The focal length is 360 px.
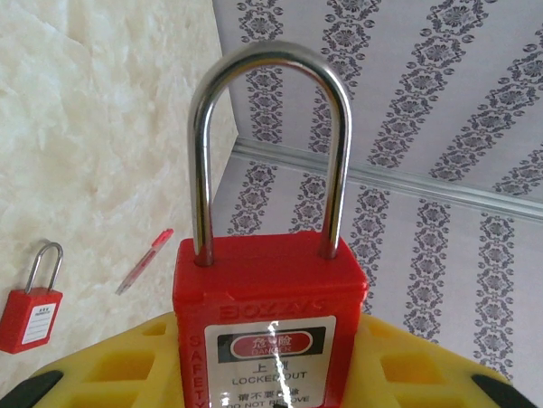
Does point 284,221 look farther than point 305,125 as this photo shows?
Yes

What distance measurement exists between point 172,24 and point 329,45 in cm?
25.2

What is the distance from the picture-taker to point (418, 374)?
0.231 feet

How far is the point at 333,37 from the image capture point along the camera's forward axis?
542 mm

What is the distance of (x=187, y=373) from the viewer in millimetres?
74

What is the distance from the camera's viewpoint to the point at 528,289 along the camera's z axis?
72.7cm

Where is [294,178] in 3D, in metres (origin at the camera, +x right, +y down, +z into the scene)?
(0.055, -0.060, 0.844)

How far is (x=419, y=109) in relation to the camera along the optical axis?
2.060 ft

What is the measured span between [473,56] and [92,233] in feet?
1.815

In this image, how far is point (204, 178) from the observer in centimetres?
6.4

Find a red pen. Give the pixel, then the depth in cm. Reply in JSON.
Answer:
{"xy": [146, 260], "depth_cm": 49.5}

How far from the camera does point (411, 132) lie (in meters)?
0.688

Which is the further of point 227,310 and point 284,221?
point 284,221

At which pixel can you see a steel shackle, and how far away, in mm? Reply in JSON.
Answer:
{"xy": [272, 52], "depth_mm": 56}

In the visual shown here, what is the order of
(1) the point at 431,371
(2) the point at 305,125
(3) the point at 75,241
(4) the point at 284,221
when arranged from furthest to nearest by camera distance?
1. (4) the point at 284,221
2. (2) the point at 305,125
3. (3) the point at 75,241
4. (1) the point at 431,371

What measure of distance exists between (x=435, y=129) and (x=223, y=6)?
429 millimetres

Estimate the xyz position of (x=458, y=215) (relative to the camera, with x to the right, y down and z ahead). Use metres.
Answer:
(0.414, 0.026, 0.794)

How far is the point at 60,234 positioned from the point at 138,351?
11.71 inches

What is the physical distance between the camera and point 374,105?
649mm
